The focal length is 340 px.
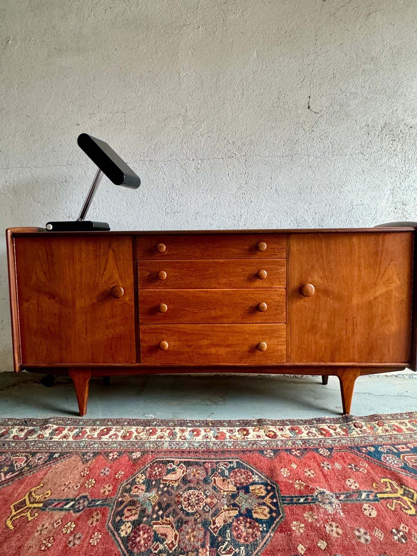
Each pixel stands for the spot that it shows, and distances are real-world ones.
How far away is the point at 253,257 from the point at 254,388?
89 cm

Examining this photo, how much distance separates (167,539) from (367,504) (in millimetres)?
620

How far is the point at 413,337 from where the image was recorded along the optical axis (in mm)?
1498

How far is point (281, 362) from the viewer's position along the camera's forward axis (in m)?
1.55

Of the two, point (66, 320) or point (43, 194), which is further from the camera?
point (43, 194)

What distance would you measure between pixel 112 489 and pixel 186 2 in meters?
2.48

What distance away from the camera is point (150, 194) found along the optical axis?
2.08 metres

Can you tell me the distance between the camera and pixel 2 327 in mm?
2202

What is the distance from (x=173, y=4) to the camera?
1.96m

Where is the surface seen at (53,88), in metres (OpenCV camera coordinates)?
(-0.95, -1.16, 2.05)

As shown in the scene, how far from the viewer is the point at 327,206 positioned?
2.03 meters

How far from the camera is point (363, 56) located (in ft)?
6.41

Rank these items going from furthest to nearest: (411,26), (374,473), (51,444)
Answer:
(411,26), (51,444), (374,473)

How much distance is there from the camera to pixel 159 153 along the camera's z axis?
80.8 inches

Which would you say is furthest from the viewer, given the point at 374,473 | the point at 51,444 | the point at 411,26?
the point at 411,26

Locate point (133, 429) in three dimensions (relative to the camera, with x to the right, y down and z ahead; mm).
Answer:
(-335, 676, 1506)

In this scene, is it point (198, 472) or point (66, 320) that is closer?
point (198, 472)

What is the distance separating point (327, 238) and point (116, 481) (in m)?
1.26

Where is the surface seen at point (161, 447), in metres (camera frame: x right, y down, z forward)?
(-0.19, 0.69, 1.37)

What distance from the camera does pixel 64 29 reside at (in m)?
2.01

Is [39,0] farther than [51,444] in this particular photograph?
Yes

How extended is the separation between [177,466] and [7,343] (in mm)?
1563

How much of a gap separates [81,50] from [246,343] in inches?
77.9
